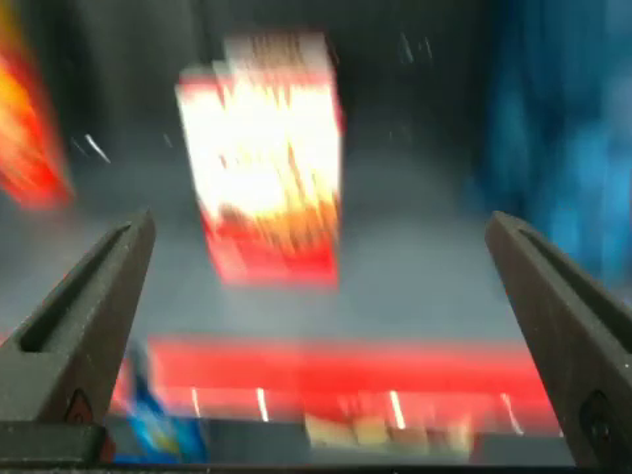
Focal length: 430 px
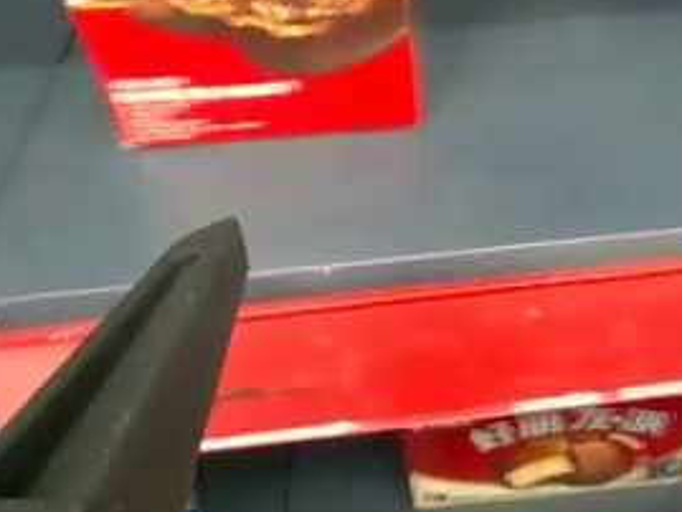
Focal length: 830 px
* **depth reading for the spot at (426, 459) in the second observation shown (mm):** 614
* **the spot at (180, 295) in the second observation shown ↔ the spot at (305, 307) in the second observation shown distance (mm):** 122
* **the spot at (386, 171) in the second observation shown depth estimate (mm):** 274
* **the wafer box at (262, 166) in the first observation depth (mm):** 310
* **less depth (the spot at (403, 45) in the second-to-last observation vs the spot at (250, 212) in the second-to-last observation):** spot at (250, 212) in the second-to-last observation
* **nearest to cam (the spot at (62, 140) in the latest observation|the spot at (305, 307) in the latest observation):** spot at (305, 307) in the latest observation
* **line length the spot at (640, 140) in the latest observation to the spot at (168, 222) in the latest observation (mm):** 153
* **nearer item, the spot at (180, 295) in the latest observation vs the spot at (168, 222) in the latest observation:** spot at (180, 295) in the latest observation
